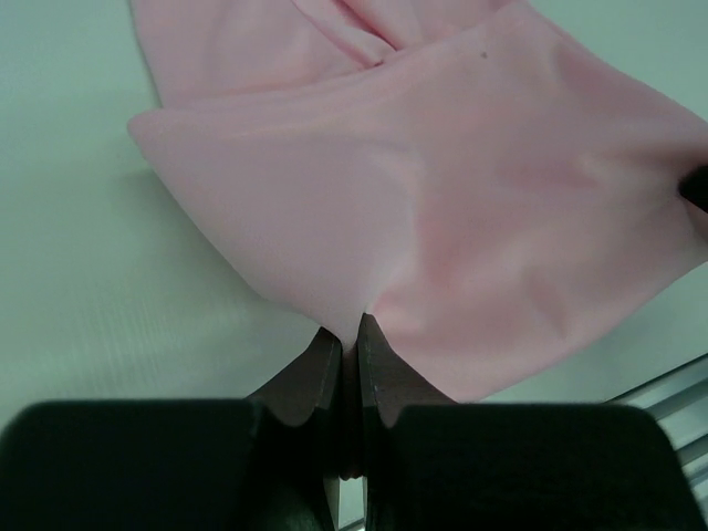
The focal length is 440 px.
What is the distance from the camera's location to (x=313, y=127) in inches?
8.38

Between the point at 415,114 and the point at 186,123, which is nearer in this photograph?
the point at 186,123

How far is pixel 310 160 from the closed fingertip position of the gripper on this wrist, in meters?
0.09

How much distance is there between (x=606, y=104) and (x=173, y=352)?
0.835ft

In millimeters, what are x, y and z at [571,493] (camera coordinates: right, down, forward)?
(16, 15, 30)

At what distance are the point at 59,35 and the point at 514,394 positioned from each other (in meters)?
0.32

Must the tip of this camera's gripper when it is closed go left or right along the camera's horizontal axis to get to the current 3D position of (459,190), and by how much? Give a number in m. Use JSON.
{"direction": "right", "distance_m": 0.058}

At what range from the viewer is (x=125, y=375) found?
21.2 centimetres

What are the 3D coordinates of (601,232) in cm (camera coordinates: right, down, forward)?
(11.8, -2.2, 20.0)

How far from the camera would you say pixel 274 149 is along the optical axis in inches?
7.94

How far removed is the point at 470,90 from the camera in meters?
0.24

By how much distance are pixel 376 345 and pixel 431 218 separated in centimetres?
11.6

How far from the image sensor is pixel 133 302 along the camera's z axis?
21.8 centimetres

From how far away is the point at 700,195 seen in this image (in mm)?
185

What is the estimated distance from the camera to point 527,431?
1.29 inches

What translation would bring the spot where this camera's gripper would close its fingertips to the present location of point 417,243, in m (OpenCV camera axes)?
(0.035, -0.034, 0.057)

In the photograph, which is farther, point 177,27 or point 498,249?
point 177,27

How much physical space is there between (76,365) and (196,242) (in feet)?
0.26

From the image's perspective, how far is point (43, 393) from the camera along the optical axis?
0.20 meters

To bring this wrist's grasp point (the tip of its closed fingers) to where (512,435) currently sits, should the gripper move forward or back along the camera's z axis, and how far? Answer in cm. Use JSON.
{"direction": "back", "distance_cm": 11.7}

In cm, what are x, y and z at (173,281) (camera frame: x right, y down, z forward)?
(-8.8, 0.0, 22.2)

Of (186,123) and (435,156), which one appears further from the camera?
(435,156)

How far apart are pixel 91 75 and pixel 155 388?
16.9 cm

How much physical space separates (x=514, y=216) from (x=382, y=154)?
0.234 ft

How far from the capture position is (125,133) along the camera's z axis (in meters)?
0.23
